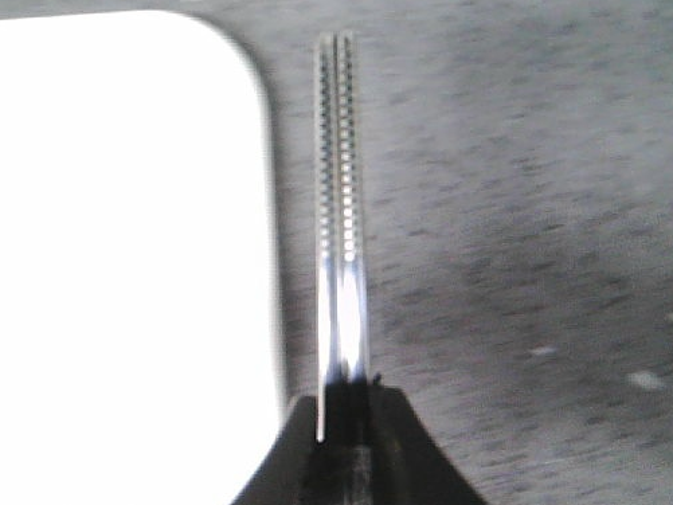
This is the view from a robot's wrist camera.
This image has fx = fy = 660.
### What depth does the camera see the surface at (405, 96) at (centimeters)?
20.9 centimeters

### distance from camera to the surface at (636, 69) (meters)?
0.201 meters

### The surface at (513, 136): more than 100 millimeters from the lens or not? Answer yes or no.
yes

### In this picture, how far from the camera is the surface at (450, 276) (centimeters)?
20.5 centimeters

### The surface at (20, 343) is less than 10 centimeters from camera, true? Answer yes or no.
no

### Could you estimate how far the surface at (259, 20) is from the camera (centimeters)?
21.3 centimeters

